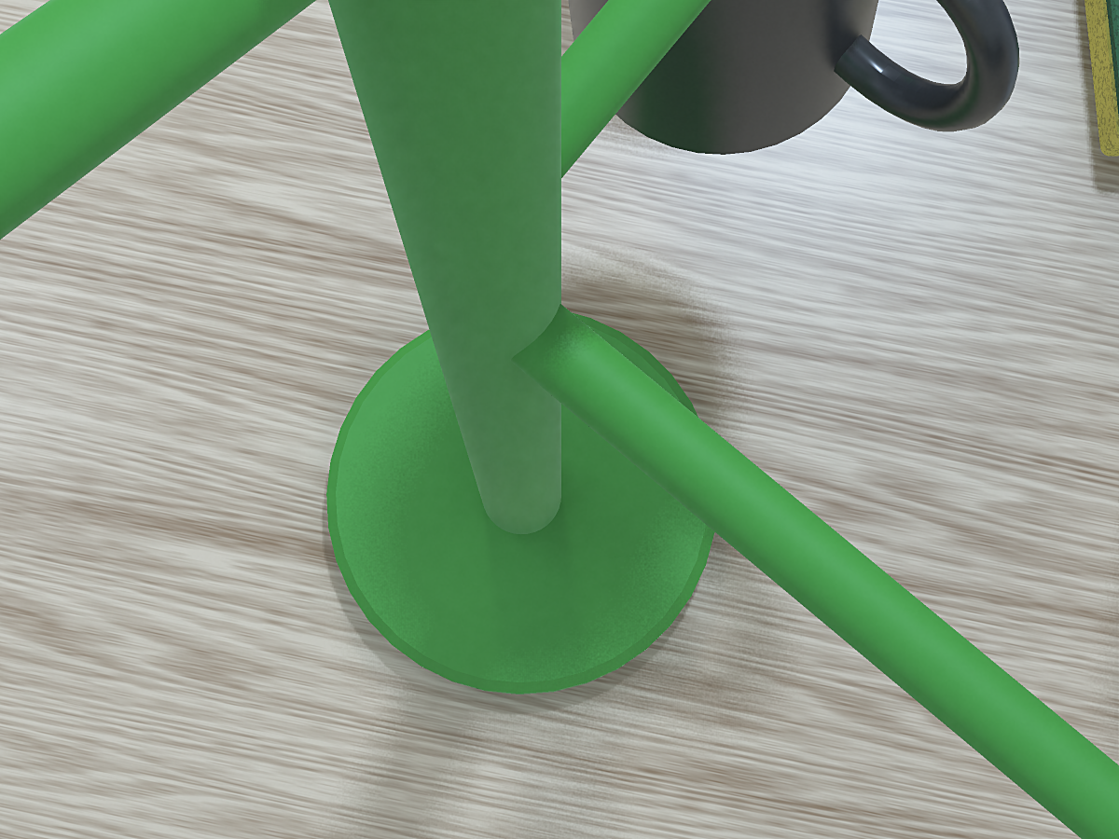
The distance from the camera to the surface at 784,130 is 43.8 cm.
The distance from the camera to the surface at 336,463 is 55.8 cm.
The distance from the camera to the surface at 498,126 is 20.0 cm.
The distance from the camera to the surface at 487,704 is 55.9 cm.
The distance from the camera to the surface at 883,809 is 55.4 cm.
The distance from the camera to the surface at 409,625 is 54.9 cm.
